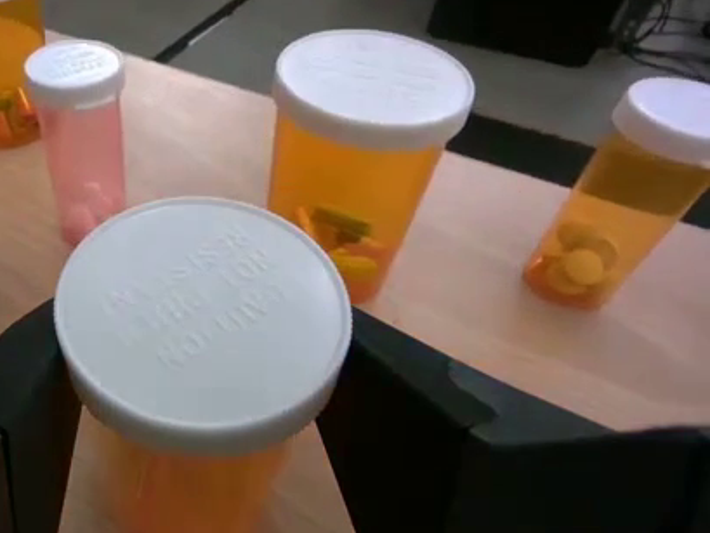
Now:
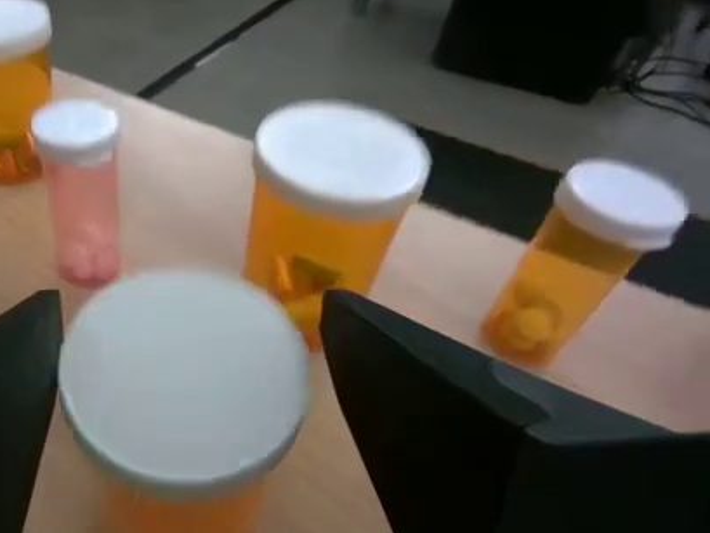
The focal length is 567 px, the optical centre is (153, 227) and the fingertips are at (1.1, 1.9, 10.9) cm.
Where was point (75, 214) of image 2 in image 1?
[76, 167]
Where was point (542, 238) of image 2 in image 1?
[588, 177]
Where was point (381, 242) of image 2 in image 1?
[420, 177]
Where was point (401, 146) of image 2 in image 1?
[440, 68]
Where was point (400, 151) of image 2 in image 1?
[439, 74]
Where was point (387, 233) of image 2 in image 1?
[428, 167]
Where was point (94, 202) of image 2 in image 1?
[97, 152]
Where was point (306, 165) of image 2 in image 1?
[333, 92]
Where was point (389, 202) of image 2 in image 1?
[431, 127]
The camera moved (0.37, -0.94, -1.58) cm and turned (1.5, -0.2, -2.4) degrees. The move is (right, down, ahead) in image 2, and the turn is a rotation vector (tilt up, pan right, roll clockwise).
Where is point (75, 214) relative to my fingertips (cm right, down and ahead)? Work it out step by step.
Match in image 1: (76, 167)
Lens distortion: small
With the camera's turn undone = (76, 167) rotated by (-1.5, 0.2, 2.4) degrees = (80, 179)
Disparity in y = 179 - 214 = -35 px
Pixels from centre = 179 - 227 = -48 px
Depth = (focal length * move down - pixels from centre * move ahead) / disparity = (567 * (-0.94) - (-48) * (-1.58)) / (-35) = (-532.98 - 75.84) / (-35) = -608.82 / (-35) = 17.4 cm
Right of the camera = (x - centre x) * depth / focal length = (75 - 153) * 17.4 / 567 = -2.4 cm
Down from the camera = (y - centre y) * depth / focal length = (214 - 227) * 17.4 / 567 = -0.4 cm
From the fingertips = (right, down, depth) - fingertips = (-2.4, -0.4, 17.4) - (1.1, 1.9, 10.9) = (-3.5, -2.3, 6.5) cm
Between the fingers? no
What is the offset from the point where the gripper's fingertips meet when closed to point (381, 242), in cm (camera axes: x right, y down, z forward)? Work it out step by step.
Match in image 1: (420, 177)
Lens distortion: small
With the camera's turn undone = (420, 177) rotated by (-1.5, 0.2, 2.4) degrees = (424, 203)
Disparity in x = 424 - 381 = 43 px
Pixels from centre = 424 - 153 = 271 px
Depth = (focal length * move right - pixels from centre * move ahead) / disparity = (567 * 0.37 - 271 * (-1.58)) / 43 = (209.79 - (-428.18)) / 43 = 637.97 / 43 = 14.8 cm
Right of the camera = (x - centre x) * depth / focal length = (381 - 153) * 14.8 / 567 = 6.0 cm
Down from the camera = (y - centre y) * depth / focal length = (242 - 227) * 14.8 / 567 = 0.4 cm
From the fingertips = (right, down, depth) - fingertips = (6.0, 0.4, 14.8) - (1.1, 1.9, 10.9) = (4.9, -1.5, 3.9) cm
Between the fingers? no
